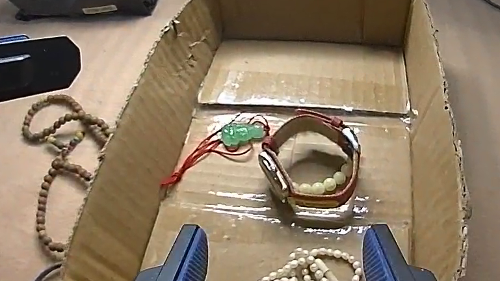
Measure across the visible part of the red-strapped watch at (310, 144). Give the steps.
Actual size ≈ 5.9 cm
Opposite edges: (303, 206), (315, 111)
Apparent size = √((315 - 303)² + (206 - 111)²) = 96 px
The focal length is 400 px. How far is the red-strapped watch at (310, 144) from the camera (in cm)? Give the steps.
Distance = focal length · actual size / apparent size = 400 · 5.9 / 96 = 24.6 cm
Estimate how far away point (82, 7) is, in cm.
39.3
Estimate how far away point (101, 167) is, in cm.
19.4
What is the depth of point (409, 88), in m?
0.28
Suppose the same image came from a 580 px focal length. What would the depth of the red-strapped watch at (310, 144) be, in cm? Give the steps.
Distance = focal length · actual size / apparent size = 580 · 5.9 / 96 = 35.6 cm
